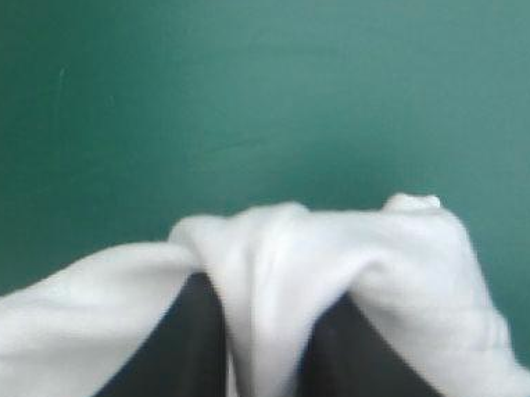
[request] How far should the hand move laterally to line up with the T-shirt @ <290, 258>? In cm, please. Reply in plain English.
[reply] To line the gripper up with the T-shirt @ <290, 258>, it needs to move 0.5 centimeters right.
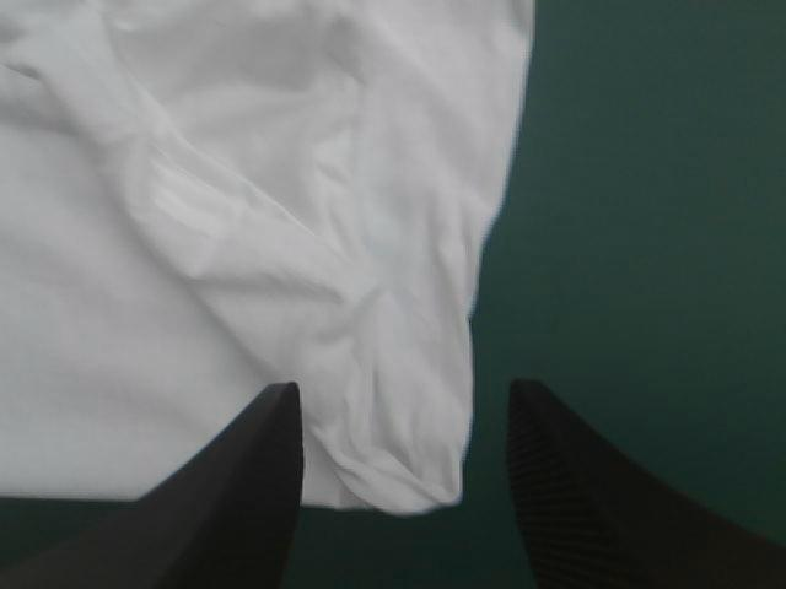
[request] How far should the hand move laterally to line up with the T-shirt @ <222, 270>? In cm, please. Reply in plain English.
[reply] To line the gripper up with the T-shirt @ <222, 270>, it needs to move 7.4 centimeters left.
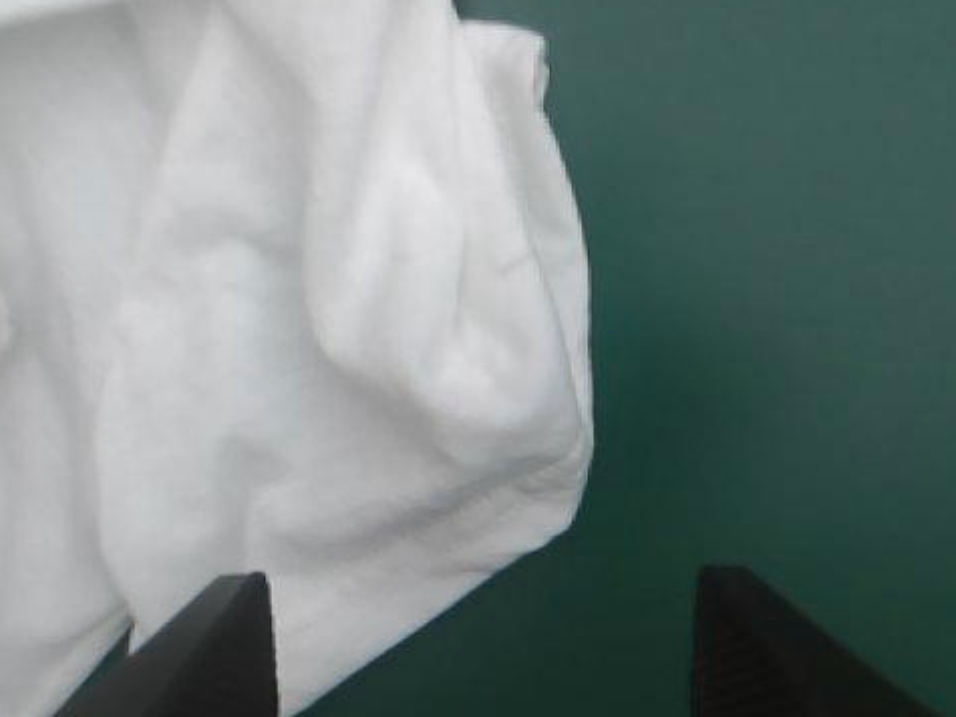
[request] How far should the hand move laterally to line up with the sleeve @ <365, 347>? In cm, please. Reply in plain English.
[reply] To line the gripper up with the sleeve @ <365, 347>, it needs to move 1.8 centimeters left.
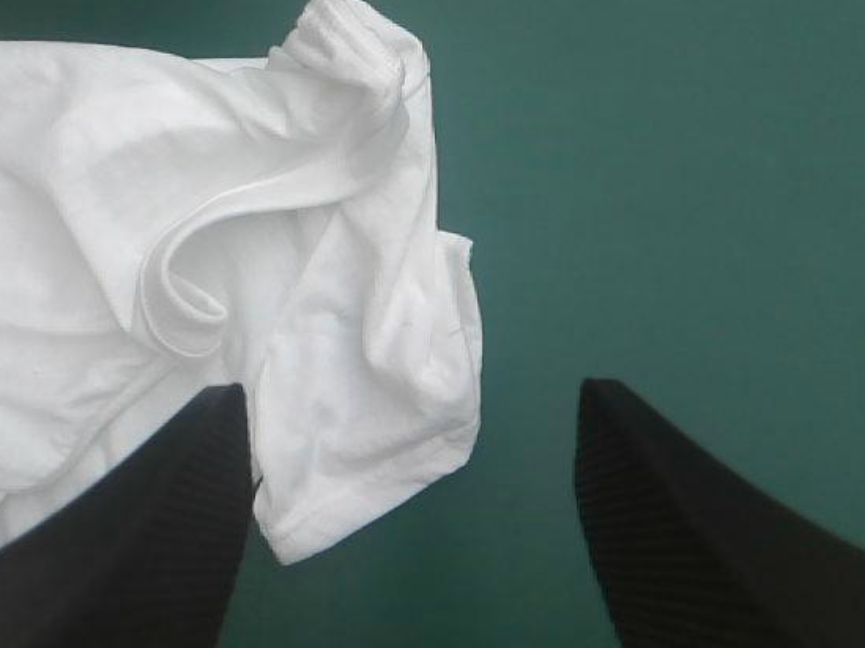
[request] How far should the hand move laterally to line up with the rumpled sleeve @ <364, 364>? In cm, please. Reply in plain English.
[reply] To line the gripper up with the rumpled sleeve @ <364, 364>, it needs to move 1.5 centimeters left.
